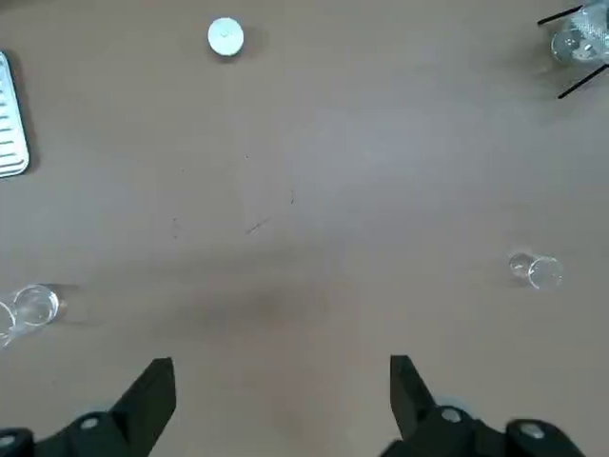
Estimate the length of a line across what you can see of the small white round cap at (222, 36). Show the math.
Physical size ≈ 5.1 cm
Edges: (207, 36), (243, 36)
Size in pixels = 243 - 207 = 36 px
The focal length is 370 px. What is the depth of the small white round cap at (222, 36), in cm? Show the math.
Depth = focal length · physical size / size in pixels = 370 · 5.1 / 36 = 52.4 cm
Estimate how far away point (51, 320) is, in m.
0.62
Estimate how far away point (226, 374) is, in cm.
62.8
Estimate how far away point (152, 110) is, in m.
0.58
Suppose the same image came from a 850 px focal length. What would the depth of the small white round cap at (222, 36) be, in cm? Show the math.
Depth = focal length · physical size / size in pixels = 850 · 5.1 / 36 = 120.4 cm
